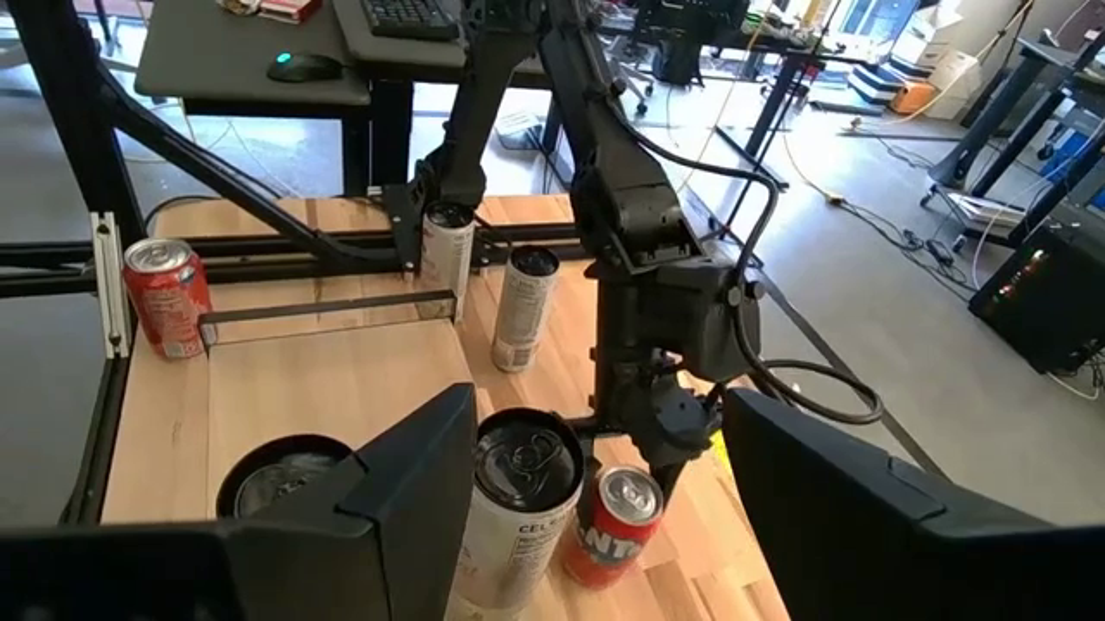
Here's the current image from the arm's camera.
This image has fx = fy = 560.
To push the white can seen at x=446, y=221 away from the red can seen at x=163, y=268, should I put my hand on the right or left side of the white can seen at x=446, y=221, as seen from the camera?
Left
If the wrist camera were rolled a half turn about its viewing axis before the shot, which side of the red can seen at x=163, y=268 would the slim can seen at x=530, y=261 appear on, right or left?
Left
